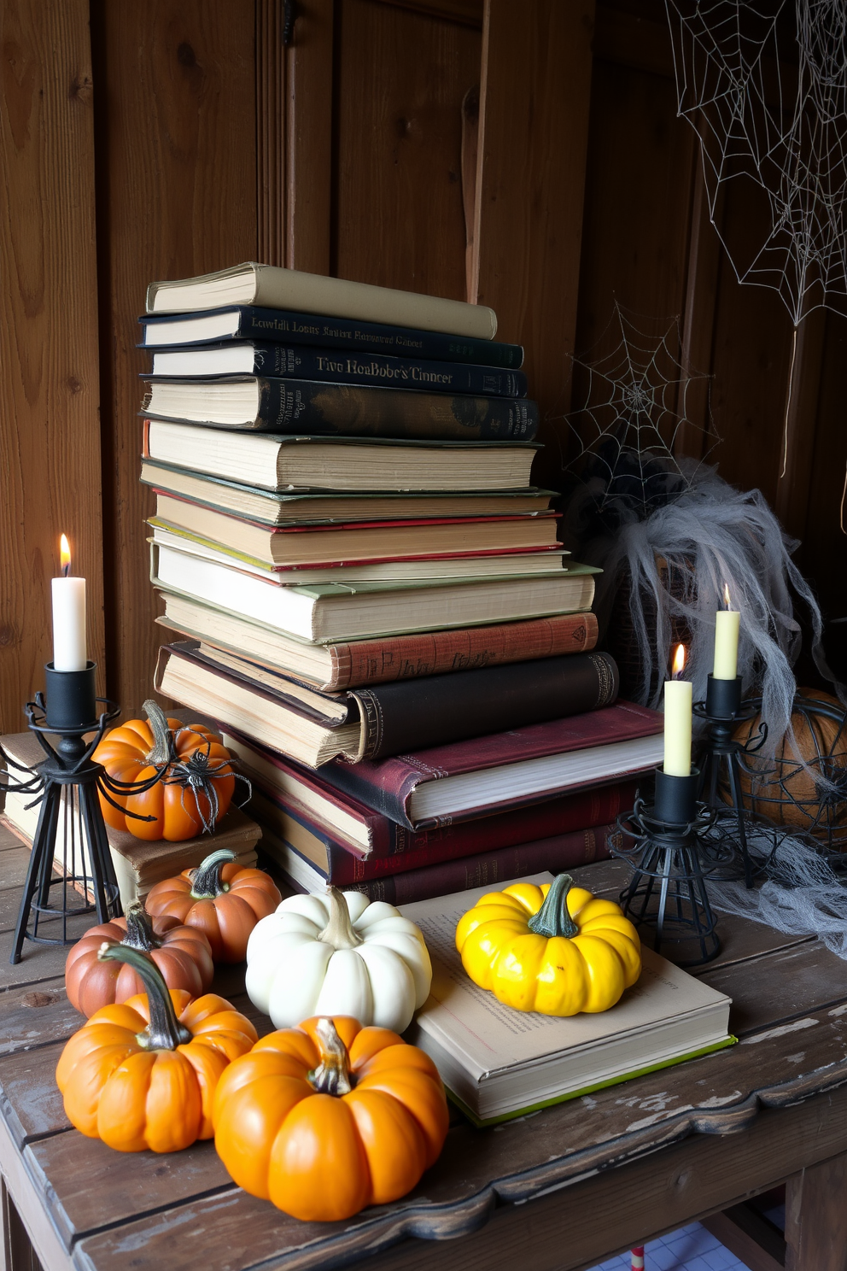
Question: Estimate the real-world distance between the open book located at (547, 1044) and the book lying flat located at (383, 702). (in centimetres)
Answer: 21.4 centimetres

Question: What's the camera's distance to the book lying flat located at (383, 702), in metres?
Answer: 0.810 metres

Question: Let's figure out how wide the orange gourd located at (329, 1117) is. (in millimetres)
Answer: 96 millimetres

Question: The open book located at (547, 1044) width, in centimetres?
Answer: 14.8 centimetres

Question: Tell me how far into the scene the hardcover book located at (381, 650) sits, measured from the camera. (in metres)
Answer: 0.823 metres

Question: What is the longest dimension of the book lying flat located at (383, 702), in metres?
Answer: 0.263 metres

